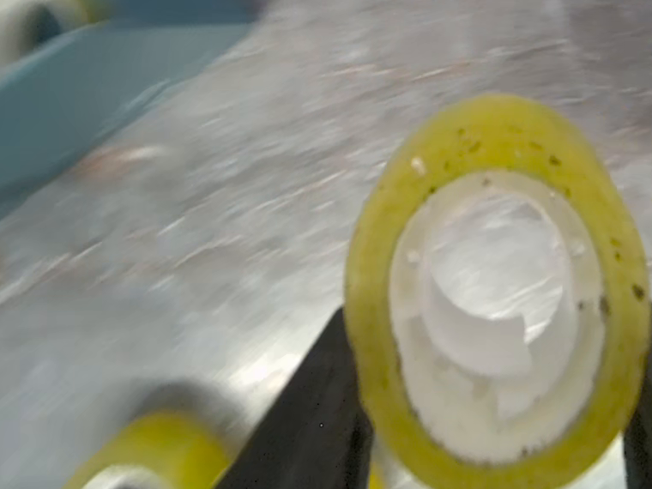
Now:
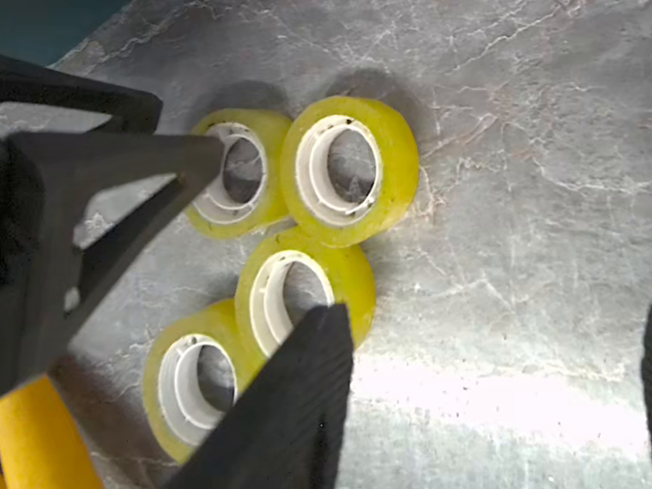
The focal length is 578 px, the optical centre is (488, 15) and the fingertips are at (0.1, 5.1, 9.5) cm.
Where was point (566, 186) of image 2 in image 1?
out of view
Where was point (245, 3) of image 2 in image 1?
[135, 266]
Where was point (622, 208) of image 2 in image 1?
out of view
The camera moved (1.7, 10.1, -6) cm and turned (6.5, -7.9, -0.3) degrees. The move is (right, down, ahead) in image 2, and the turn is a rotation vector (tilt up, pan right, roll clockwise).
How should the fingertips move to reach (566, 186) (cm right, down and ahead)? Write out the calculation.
In image 1: out of view, so can't triangulate
Estimated depth ≈ 20.2 cm
Right of the camera ≈ 2.7 cm
Down from the camera ≈ 5.6 cm
From the fingertips = (right, down, depth) − fingertips = (2.7, 5.6, 20.2) − (0.1, 5.1, 9.5) = (2.6, 0.5, 10.7) cm
Between the fingers? no
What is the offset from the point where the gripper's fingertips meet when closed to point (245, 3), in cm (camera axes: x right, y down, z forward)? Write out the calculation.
In image 1: (135, 266)
Lens distortion: small
With the camera's turn undone = (135, 266) rotated by (-6.5, 7.9, 0.3) degrees = (219, 325)
Parallax in y = 325 − 3 = 322 px
Pixels from centre = 325 − 15 = 310 px
Depth = (focal length × move down − pixels from centre × move ahead) / parallax = (578 × 10.1 − 310 × (-6)) / 322 = (5837.8 − (-1860)) / 322 = 7697.8 / 322 = 23.9 cm
Right of the camera = (x − centre x) × depth / focal length = (245 − 488) × 23.9 / 578 = -10.0 cm
Down from the camera = (y − centre y) × depth / focal length = (3 − 15) × 23.9 / 578 = -0.5 cm
From the fingertips = (right, down, depth) − fingertips = (-10.0, -0.5, 23.9) − (0.1, 5.1, 9.5) = (-10.1, -5.6, 14.4) cm
Between the fingers? no
